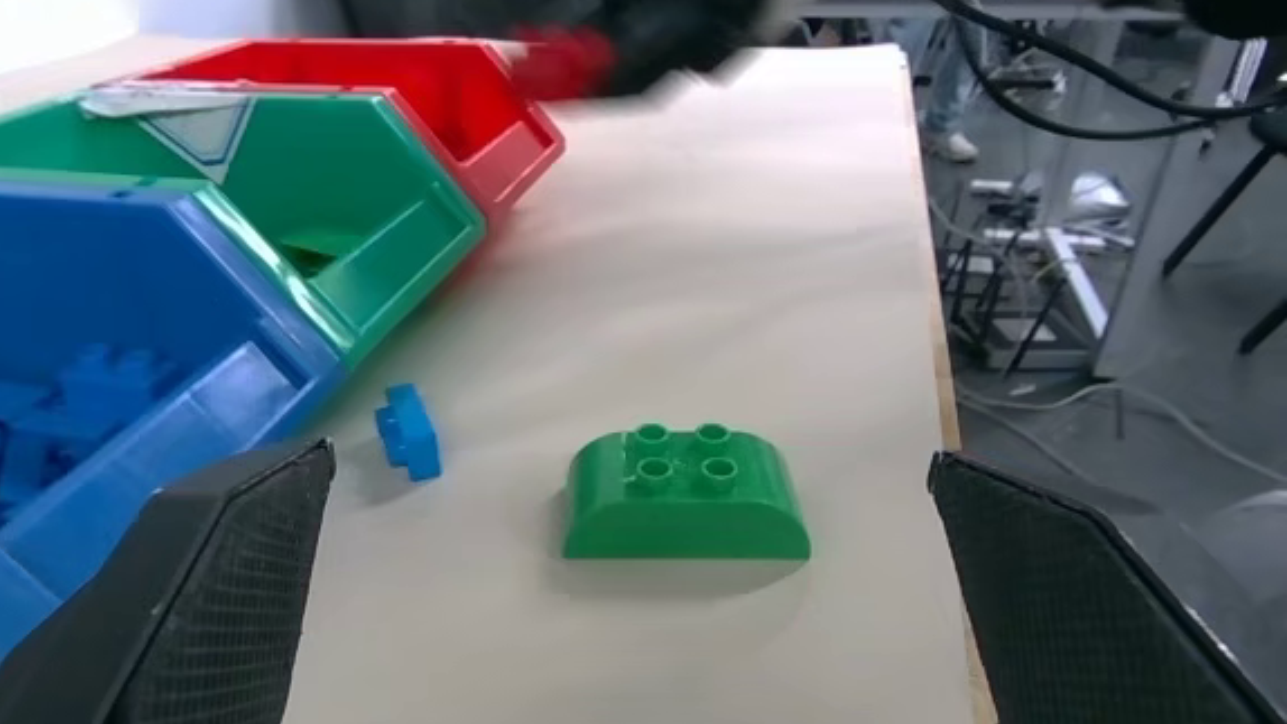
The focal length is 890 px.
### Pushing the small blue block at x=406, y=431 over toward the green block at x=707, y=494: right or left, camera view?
Right.

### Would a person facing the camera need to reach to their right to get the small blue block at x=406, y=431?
Yes.

